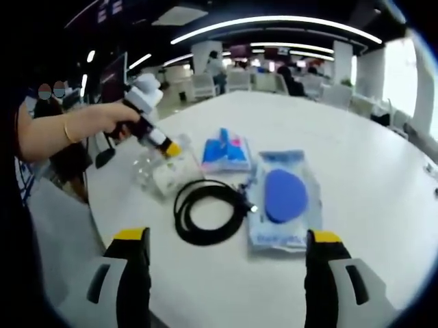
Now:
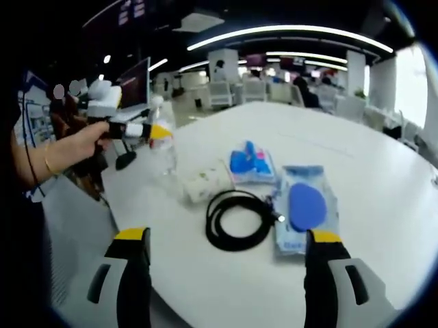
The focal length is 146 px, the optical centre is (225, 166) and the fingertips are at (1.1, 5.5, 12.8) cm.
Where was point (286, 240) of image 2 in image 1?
[260, 232]
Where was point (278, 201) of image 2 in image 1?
[252, 189]
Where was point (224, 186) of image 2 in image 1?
[192, 175]
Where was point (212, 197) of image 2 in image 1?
[180, 188]
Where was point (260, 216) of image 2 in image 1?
[232, 207]
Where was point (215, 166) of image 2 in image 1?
[183, 155]
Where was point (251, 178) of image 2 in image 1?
[225, 166]
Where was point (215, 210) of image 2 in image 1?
[185, 202]
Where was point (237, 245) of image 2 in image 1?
[208, 239]
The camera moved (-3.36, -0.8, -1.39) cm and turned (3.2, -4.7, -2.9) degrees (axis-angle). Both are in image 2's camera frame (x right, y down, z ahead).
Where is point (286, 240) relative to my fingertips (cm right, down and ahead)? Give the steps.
Match in image 1: (260, 232)
Lens distortion: too large to triangulate
Depth by eye: about 17.8 cm
Right of the camera: about 8.8 cm
Down from the camera: about 10.7 cm
From the fingertips = (right, down, depth) - fingertips = (8.8, 10.7, 17.8) - (1.1, 5.5, 12.8) = (7.7, 5.2, 5.0) cm
Between the fingers? no
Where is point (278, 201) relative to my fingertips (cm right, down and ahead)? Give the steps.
Match in image 1: (252, 189)
Lens distortion: too large to triangulate
Depth by eye: about 25.1 cm
Right of the camera: about 9.8 cm
Down from the camera: about 6.4 cm
From the fingertips = (right, down, depth) - fingertips = (9.8, 6.4, 25.1) - (1.1, 5.5, 12.8) = (8.7, 0.9, 12.3) cm
Between the fingers? no
